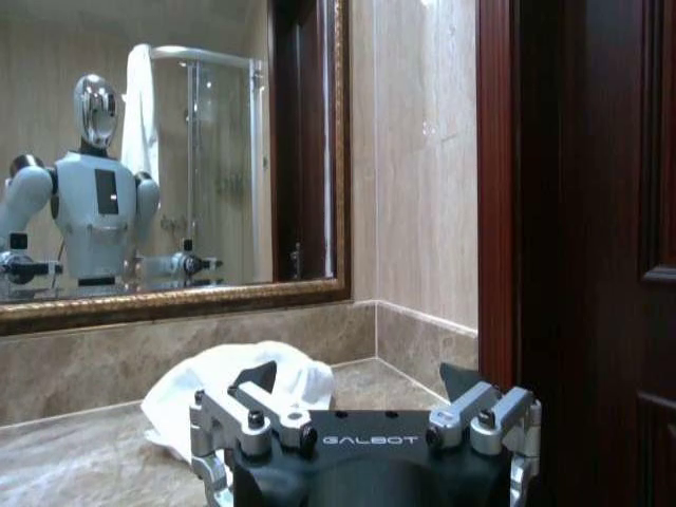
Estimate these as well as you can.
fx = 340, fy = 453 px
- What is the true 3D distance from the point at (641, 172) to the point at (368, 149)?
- about 58.1 cm
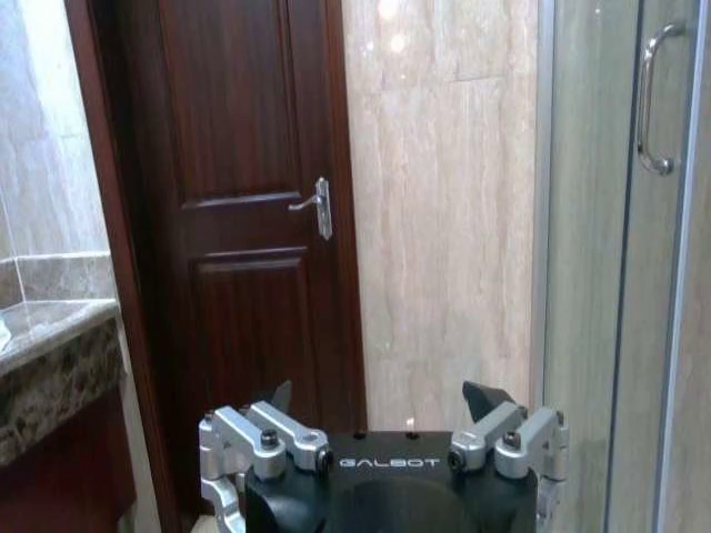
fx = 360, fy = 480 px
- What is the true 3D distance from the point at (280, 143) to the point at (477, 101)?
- about 57.7 cm
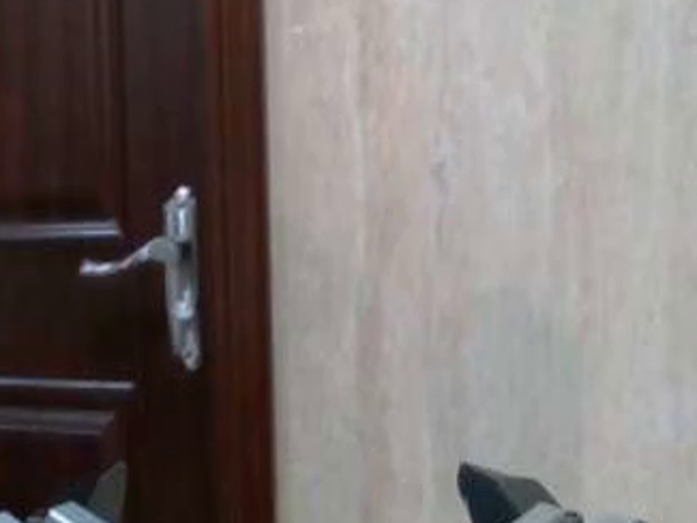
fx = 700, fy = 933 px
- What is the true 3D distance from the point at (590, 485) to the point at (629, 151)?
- about 20.7 cm
